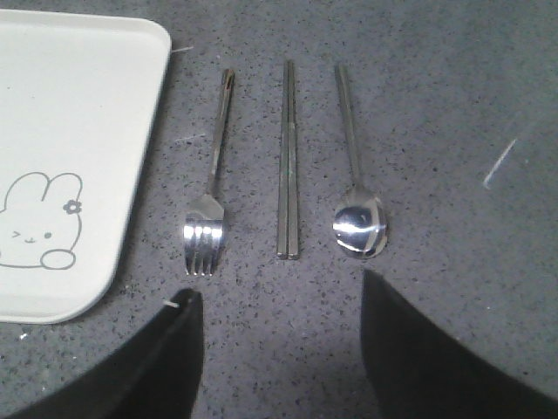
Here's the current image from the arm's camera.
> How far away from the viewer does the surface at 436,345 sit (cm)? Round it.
Approx. 8 cm
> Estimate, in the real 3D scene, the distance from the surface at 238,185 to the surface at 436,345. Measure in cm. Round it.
Approx. 23 cm
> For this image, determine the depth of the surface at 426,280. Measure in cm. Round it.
Approx. 27 cm
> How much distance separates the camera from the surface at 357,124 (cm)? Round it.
Approx. 34 cm
